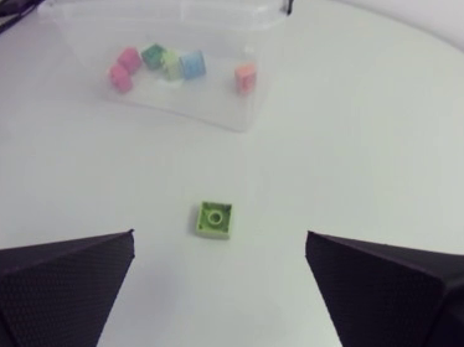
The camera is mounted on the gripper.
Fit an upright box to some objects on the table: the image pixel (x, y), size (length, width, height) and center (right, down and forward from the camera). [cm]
green square block: [214, 219], [3.5, 3.1, 2.1], [-1.7, 4.8, 27.8] cm

